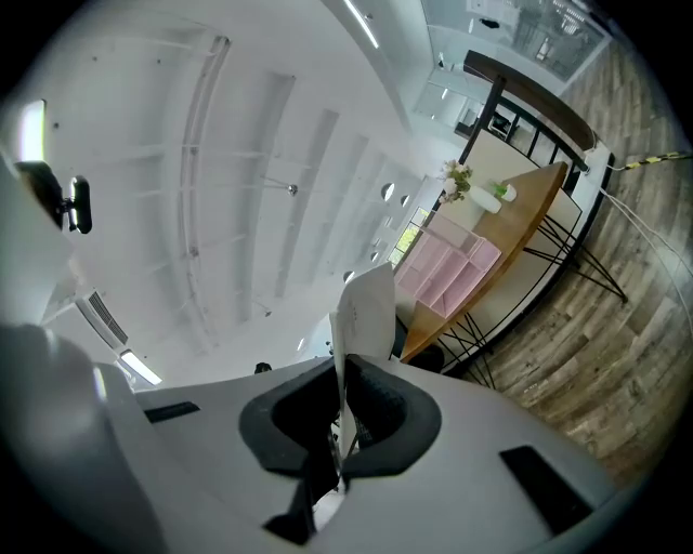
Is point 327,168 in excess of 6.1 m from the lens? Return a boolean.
false
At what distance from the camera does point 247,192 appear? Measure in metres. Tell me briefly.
I'd estimate 2.36 m.
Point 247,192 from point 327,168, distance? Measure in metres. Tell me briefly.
About 2.04 m apart.
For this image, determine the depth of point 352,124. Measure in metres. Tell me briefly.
Point 352,124 sits about 2.99 m away.
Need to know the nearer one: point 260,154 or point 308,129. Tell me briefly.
Point 260,154 is the nearer one.
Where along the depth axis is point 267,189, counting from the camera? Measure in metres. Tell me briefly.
It's 2.66 m away.
